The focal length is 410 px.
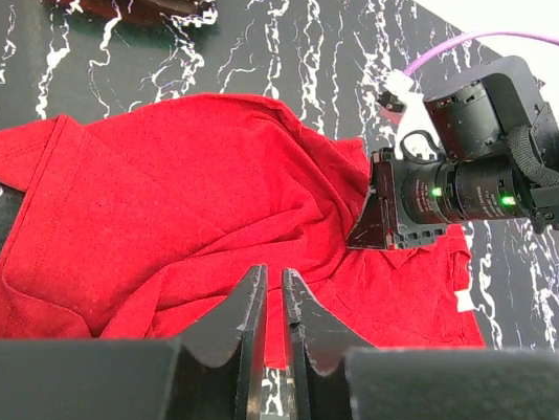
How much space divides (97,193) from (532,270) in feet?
2.095

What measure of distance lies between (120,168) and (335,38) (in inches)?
15.28

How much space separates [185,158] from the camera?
0.425 metres

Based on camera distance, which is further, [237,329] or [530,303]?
[530,303]

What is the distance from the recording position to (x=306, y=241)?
1.450ft

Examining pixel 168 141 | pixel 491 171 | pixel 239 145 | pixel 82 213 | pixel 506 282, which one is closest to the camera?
pixel 491 171

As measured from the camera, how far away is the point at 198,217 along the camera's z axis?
0.407 meters

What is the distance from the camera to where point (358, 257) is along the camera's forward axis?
468 mm

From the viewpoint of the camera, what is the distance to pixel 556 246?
69.7cm

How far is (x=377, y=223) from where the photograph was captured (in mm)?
416

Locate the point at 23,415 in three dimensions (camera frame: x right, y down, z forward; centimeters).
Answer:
(-1.9, 1.5, 2.9)

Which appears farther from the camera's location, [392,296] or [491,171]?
[392,296]

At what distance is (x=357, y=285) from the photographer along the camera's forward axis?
1.520ft

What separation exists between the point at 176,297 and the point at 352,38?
477mm

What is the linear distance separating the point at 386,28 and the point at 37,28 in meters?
0.512

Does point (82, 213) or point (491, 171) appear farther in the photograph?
point (82, 213)

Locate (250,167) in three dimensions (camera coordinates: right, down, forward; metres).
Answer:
(-0.032, -0.047, 0.457)

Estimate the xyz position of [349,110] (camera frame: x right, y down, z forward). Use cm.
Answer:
(9.6, -13.7, 56.9)

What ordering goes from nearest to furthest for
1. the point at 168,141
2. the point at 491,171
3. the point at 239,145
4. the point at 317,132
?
the point at 491,171, the point at 168,141, the point at 239,145, the point at 317,132

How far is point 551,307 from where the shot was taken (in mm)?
631

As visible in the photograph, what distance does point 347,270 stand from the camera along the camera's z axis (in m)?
0.457

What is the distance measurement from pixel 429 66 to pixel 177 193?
514 millimetres

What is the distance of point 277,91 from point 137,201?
0.238 metres
